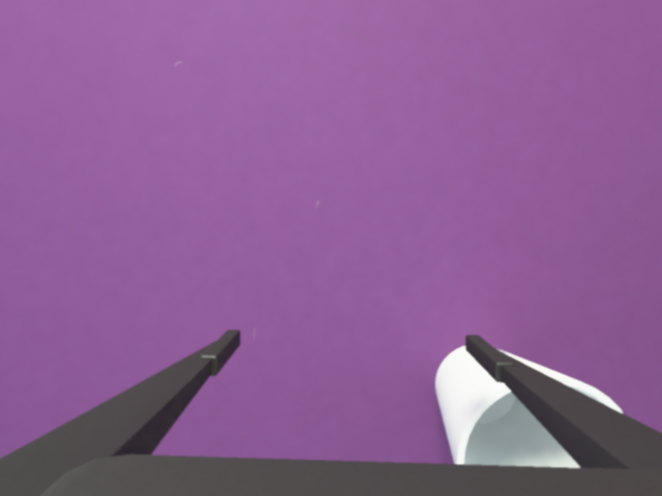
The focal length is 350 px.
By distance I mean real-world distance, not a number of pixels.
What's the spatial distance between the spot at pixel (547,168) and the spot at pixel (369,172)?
12cm
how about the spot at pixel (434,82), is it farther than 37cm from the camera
no
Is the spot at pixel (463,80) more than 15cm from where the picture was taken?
yes
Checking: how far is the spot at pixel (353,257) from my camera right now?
25cm
